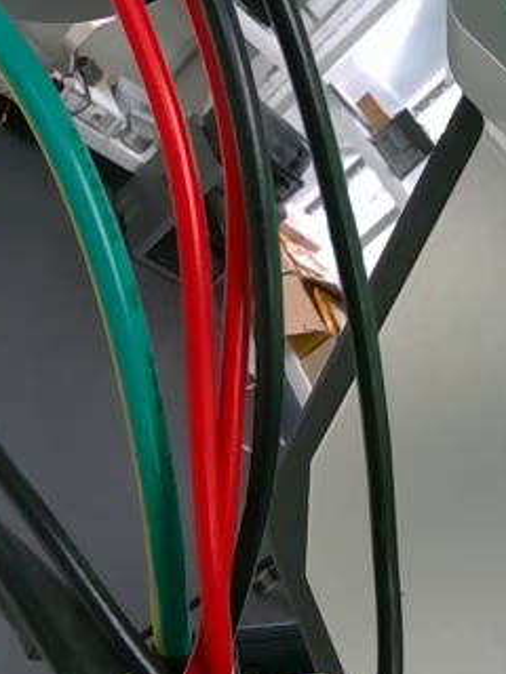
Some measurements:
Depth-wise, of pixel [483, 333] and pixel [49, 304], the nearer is pixel [483, 333].
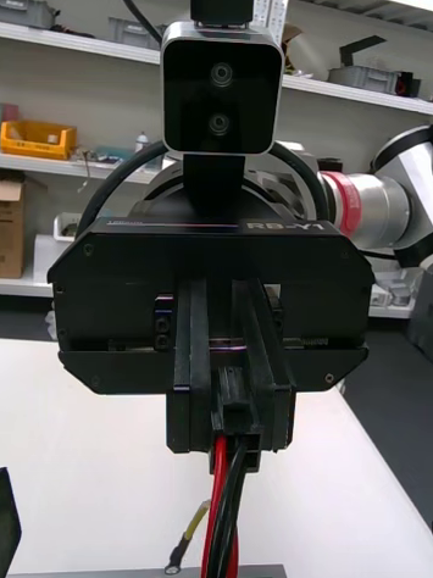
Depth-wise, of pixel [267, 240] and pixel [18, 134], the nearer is pixel [267, 240].
